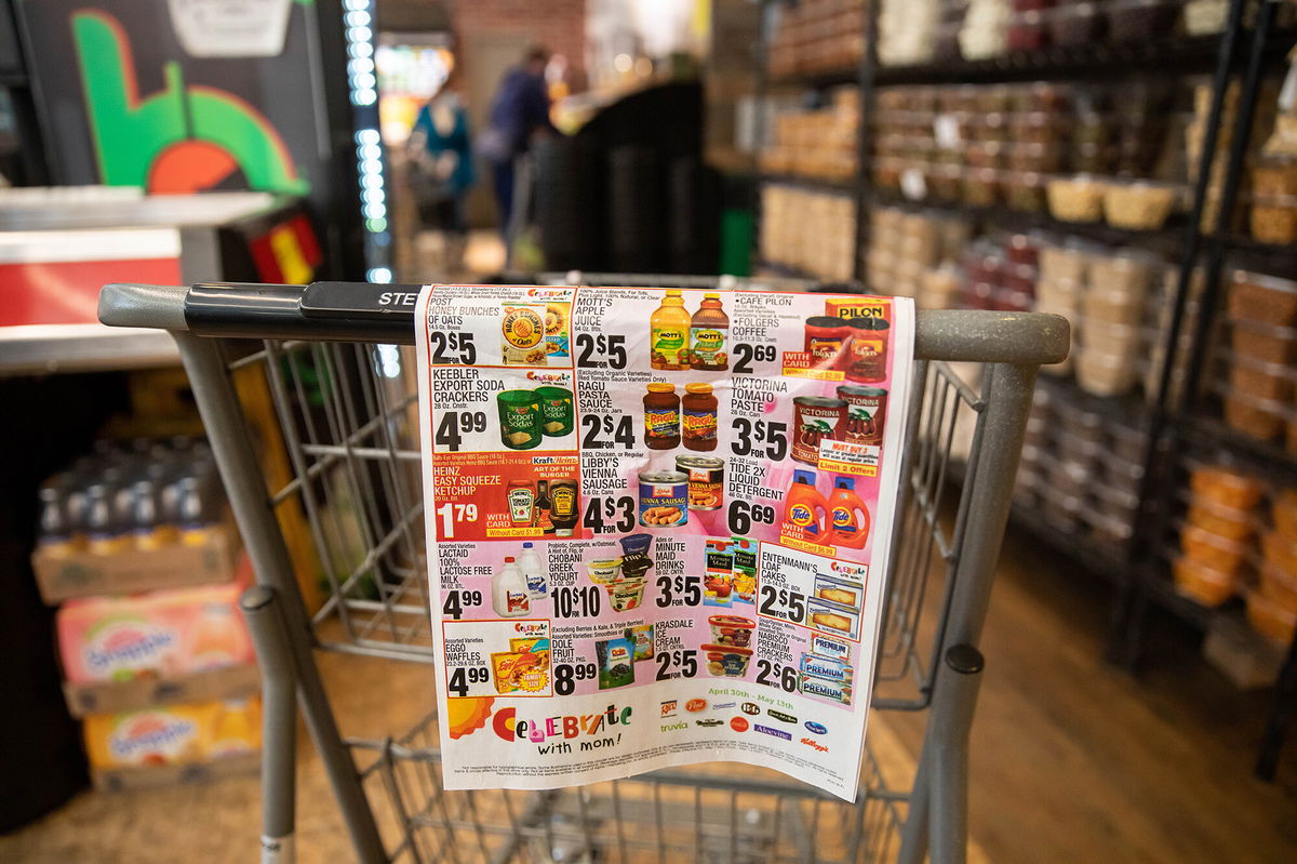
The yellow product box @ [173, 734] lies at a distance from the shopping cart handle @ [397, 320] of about 90.2 cm.
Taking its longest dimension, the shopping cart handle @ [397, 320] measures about 65.0 cm.
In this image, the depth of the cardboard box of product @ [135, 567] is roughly 128.8 cm.
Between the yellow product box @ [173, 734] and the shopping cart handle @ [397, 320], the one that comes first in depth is the shopping cart handle.
